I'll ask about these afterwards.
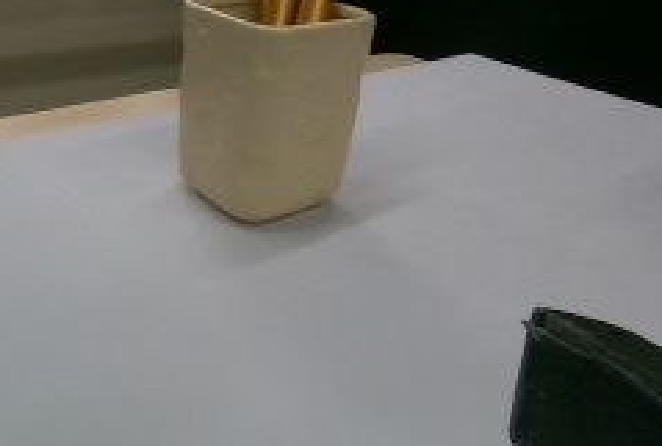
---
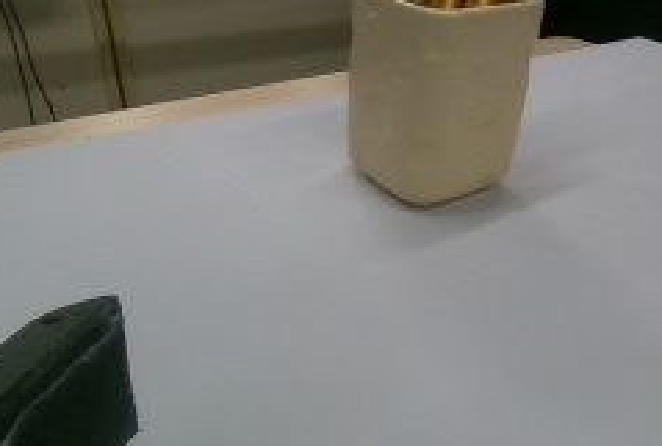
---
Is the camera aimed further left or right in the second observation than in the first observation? left
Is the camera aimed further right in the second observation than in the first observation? no
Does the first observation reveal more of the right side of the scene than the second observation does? yes
